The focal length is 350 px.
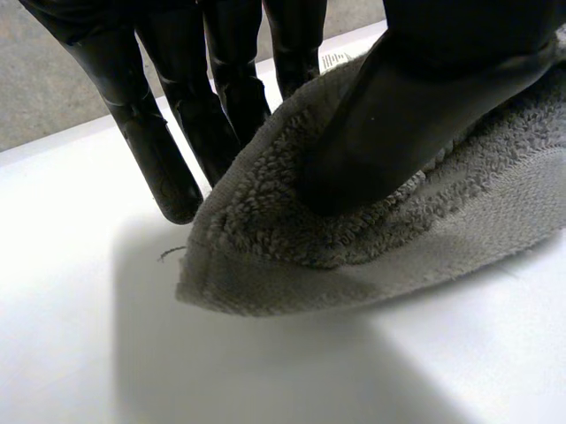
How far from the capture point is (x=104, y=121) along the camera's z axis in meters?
0.505

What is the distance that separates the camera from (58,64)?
49.7cm

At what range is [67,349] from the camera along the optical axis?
0.178 metres

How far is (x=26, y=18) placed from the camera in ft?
1.524

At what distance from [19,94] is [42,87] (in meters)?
0.030

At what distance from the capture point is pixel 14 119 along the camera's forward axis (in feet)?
1.634

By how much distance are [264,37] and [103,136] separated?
0.358 metres

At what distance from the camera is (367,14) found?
0.677 meters

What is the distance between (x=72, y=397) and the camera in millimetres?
158

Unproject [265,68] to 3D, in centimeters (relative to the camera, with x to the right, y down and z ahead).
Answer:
(-2.9, -23.3, 54.8)

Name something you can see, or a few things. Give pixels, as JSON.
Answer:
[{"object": "raised cloth", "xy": [354, 238]}]

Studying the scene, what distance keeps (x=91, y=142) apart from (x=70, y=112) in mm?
196

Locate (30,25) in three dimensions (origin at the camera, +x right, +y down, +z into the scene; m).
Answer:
(-0.344, -0.259, 0.469)

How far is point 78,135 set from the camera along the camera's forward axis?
46.0 centimetres
